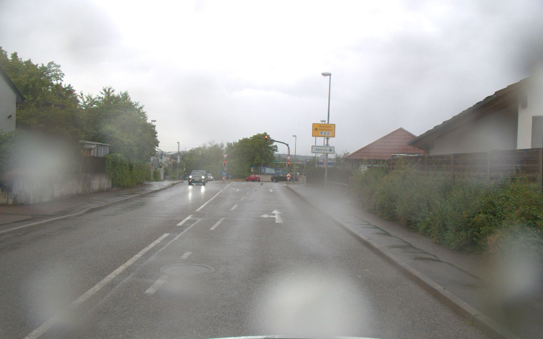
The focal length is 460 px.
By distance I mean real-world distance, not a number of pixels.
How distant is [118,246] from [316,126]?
2412cm

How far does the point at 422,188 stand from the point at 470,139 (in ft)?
15.2

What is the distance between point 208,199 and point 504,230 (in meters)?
17.0

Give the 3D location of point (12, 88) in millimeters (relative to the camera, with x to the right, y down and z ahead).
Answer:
(-11848, -3338, 20493)

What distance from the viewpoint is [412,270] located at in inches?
263

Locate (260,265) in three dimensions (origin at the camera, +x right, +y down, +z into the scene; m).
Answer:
(-0.24, 1.51, 7.33)

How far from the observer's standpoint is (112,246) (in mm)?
8621

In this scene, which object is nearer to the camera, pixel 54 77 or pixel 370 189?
pixel 370 189

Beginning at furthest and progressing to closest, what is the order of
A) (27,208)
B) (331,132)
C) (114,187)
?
(331,132), (114,187), (27,208)

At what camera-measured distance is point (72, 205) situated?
16.3m

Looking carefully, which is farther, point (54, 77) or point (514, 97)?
point (54, 77)

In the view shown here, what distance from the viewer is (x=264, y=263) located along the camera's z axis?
744 cm

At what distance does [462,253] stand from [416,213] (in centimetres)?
355

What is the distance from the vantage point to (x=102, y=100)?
4858 cm

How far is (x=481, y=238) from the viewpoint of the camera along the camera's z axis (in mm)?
7592

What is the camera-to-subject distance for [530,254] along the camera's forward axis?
6.18 m

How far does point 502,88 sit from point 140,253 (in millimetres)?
10645

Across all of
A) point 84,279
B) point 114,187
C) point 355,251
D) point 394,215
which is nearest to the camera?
point 84,279

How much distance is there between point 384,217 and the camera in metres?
13.9

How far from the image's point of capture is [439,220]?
9.34m

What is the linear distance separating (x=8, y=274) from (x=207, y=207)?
1155cm

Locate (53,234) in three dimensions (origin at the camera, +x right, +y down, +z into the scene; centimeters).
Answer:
(-495, 144, 1016)
